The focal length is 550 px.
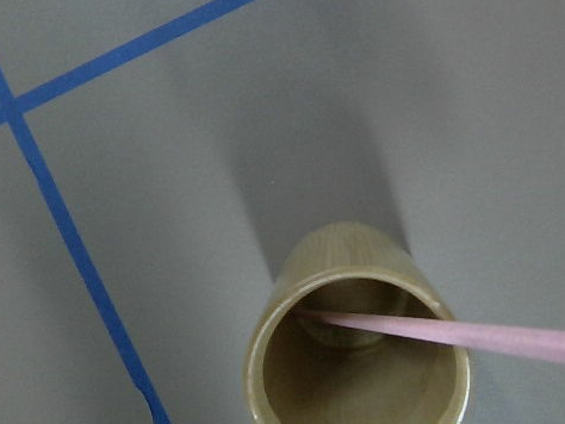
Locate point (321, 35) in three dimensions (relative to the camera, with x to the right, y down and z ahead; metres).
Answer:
(0.022, -0.100, 0.307)

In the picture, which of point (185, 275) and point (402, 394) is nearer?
point (402, 394)

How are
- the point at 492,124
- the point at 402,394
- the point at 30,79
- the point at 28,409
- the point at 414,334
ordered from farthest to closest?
the point at 28,409 → the point at 30,79 → the point at 492,124 → the point at 402,394 → the point at 414,334

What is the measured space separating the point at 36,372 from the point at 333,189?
0.21 metres

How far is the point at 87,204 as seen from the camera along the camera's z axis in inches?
13.09

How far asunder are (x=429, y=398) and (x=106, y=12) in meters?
0.27

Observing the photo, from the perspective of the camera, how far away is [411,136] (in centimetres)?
30.9

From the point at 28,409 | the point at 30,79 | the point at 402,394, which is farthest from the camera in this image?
the point at 28,409

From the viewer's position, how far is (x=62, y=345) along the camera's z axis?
13.59 inches

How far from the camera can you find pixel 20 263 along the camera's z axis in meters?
0.34

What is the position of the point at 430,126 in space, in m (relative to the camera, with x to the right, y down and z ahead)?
(0.084, -0.048, 0.307)

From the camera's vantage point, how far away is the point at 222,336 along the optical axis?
33.5 cm

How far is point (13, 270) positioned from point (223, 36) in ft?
0.62

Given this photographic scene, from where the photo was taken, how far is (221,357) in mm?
337

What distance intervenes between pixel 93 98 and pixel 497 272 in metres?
0.26

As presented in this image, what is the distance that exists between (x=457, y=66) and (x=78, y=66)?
217mm

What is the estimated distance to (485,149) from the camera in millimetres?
305

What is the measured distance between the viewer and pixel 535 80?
0.976 ft

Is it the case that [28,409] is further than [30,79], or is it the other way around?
[28,409]

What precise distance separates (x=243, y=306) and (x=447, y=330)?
0.537ft

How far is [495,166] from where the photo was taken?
30.6 cm

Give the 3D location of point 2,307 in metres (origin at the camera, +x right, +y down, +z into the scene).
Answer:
(-0.168, 0.057, 0.346)

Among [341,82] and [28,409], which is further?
[28,409]
